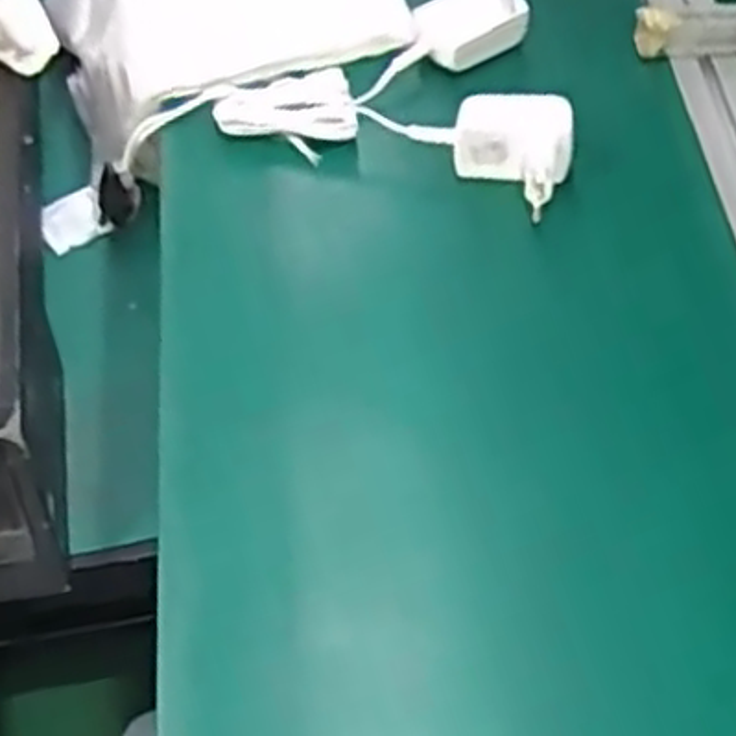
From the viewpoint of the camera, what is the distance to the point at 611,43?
2.293 ft

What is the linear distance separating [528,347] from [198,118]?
22.8 cm

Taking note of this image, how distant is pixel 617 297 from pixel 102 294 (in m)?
0.305

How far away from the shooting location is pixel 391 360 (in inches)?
24.37

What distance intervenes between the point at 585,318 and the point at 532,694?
201 mm

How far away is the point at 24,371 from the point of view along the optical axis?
0.593 meters

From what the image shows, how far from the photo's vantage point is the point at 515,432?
1.993ft

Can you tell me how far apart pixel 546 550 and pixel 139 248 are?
12.17 inches

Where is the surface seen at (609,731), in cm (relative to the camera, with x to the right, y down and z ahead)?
(12.8, 19.3, 59.7)

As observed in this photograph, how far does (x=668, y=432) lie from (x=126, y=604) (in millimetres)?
652

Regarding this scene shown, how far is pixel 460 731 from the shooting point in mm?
598

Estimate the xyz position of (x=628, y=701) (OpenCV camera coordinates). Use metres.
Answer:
(0.138, 0.177, 0.598)

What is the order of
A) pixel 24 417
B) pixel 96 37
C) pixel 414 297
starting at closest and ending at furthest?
pixel 24 417 < pixel 414 297 < pixel 96 37

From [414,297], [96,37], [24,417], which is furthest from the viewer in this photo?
[96,37]

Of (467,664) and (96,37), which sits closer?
(467,664)

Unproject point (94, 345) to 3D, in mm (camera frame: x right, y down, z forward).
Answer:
(-162, -12, 693)

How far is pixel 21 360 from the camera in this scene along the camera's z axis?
0.585 m

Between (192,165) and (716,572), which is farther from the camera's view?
(192,165)

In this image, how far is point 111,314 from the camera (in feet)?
2.280

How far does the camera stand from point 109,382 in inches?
26.91

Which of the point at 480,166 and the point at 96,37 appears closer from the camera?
the point at 480,166

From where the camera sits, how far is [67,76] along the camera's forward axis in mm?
789

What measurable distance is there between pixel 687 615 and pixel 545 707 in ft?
0.294
